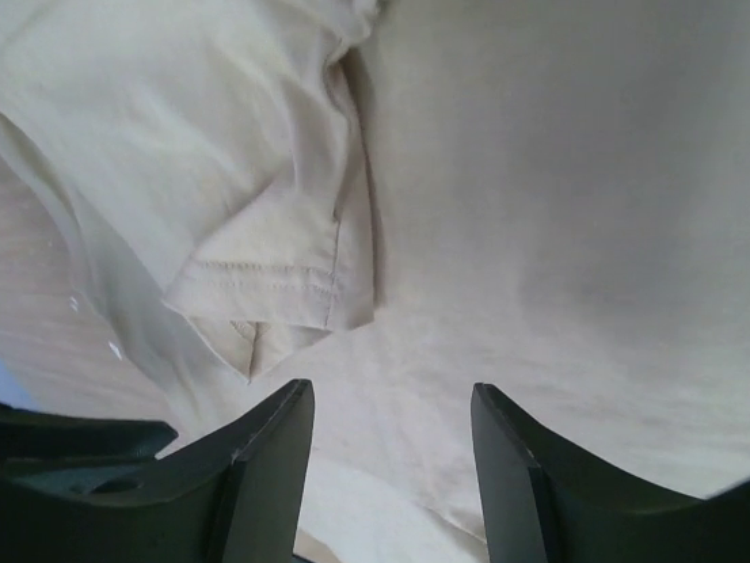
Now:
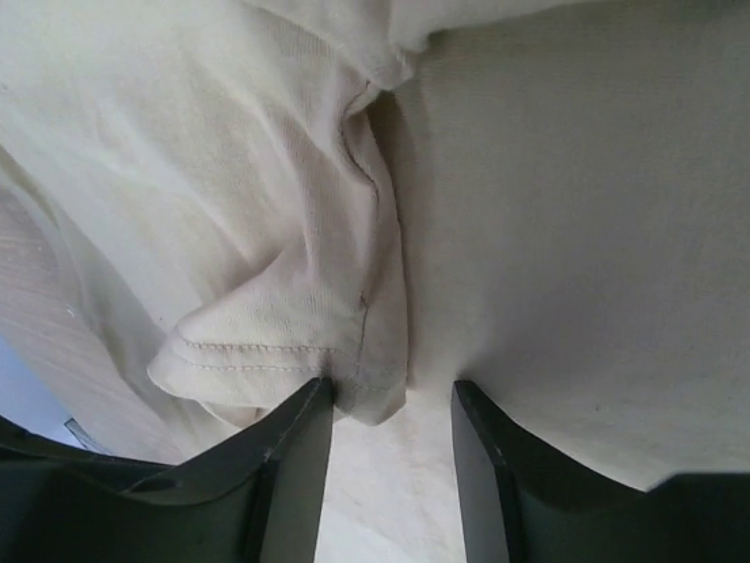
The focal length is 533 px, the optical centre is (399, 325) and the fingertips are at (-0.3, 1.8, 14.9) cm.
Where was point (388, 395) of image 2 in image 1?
[359, 300]
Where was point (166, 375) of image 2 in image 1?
[177, 296]
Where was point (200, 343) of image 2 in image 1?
[207, 262]
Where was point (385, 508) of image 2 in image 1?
[369, 439]
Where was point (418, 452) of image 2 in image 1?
[394, 370]
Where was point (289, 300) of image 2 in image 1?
[280, 215]
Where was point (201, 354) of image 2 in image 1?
[207, 272]
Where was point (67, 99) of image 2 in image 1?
[98, 87]
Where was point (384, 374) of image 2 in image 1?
[354, 282]
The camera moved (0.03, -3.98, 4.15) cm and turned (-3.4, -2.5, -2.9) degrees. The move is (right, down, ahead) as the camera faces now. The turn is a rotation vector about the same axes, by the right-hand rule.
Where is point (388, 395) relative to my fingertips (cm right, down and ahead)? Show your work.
Same point in image 1: (359, 300)
Lens distortion: small
Without the rotation = (359, 300) rotated by (3.4, 2.5, 2.9) degrees = (384, 267)
Parallax in y = 267 − 395 = -128 px
Pixels from centre = 267 − 325 = -58 px
Depth = (focal length × move down − pixels from centre × move ahead) / parallax = (533 × (-3.98) − (-58) × 4.15) / (-128) = (-2121.34 − (-240.7)) / (-128) = -1880.64 / (-128) = 14.7 cm
Right of the camera = (x − centre x) × depth / focal length = (388 − 399) × 14.7 / 533 = -0.3 cm
Down from the camera = (y − centre y) × depth / focal length = (395 − 325) × 14.7 / 533 = 1.9 cm
Offset = (right, down, depth) − fingertips = (-0.3, 1.9, 14.7) − (-0.3, 1.8, 14.9) = (0.0, 0.1, -0.2) cm
Is that point where the fingertips would close? yes
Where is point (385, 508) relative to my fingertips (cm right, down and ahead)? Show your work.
Same point in image 1: (369, 439)
Lens distortion: small
Without the rotation = (369, 439) rotated by (3.4, 2.5, 2.9) degrees = (388, 405)
Parallax in y = 405 − 508 = -103 px
Pixels from centre = 405 − 325 = 80 px
Depth = (focal length × move down − pixels from centre × move ahead) / parallax = (533 × (-3.98) − 80 × 4.15) / (-103) = (-2121.34 − 332) / (-103) = -2453.34 / (-103) = 23.8 cm
Right of the camera = (x − centre x) × depth / focal length = (385 − 399) × 23.8 / 533 = -0.6 cm
Down from the camera = (y − centre y) × depth / focal length = (508 − 325) × 23.8 / 533 = 8.2 cm
Offset = (right, down, depth) − fingertips = (-0.6, 8.2, 23.8) − (-0.3, 1.8, 14.9) = (-0.3, 6.4, 8.9) cm
Is that point where the fingertips would close? no
